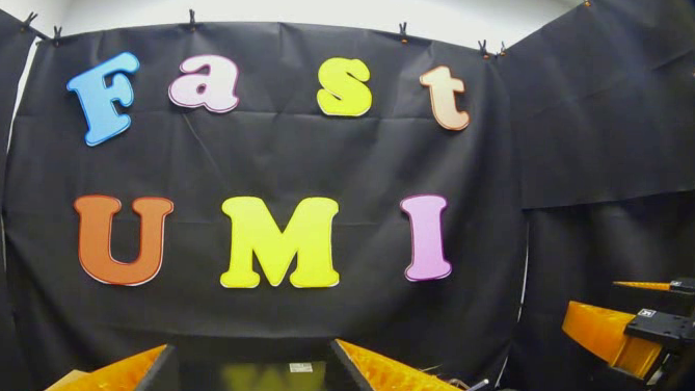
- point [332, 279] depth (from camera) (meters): 0.931
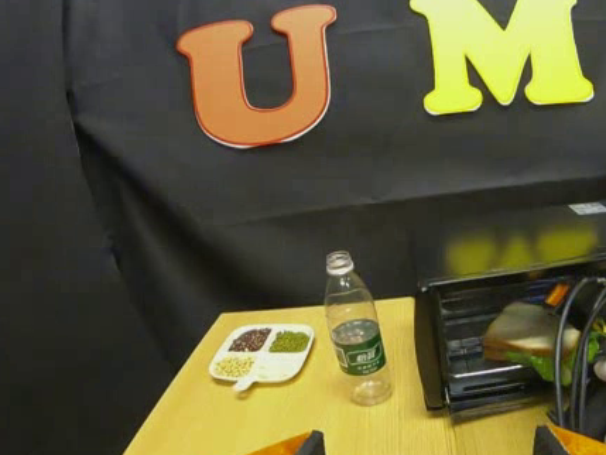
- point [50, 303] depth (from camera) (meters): 0.762
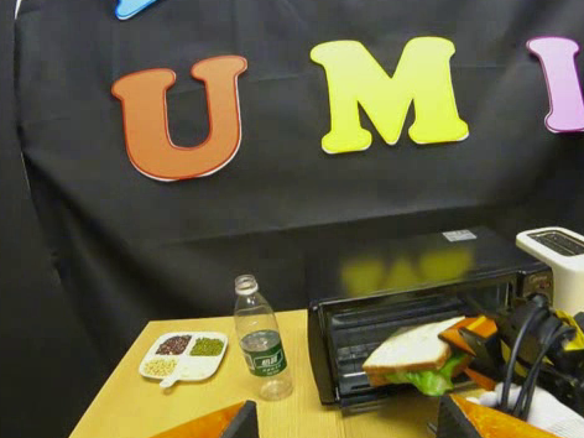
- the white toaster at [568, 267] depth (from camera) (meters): 0.483
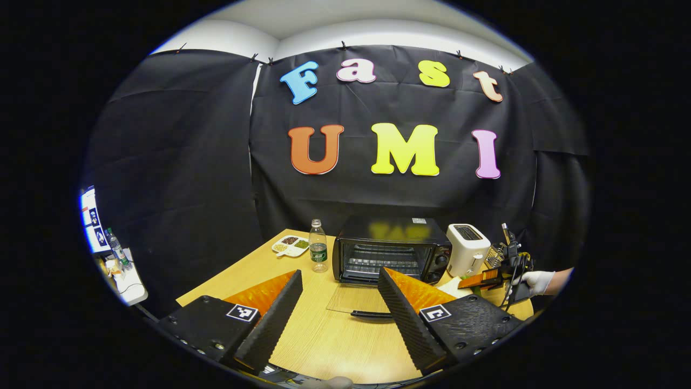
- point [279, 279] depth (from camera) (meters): 0.119
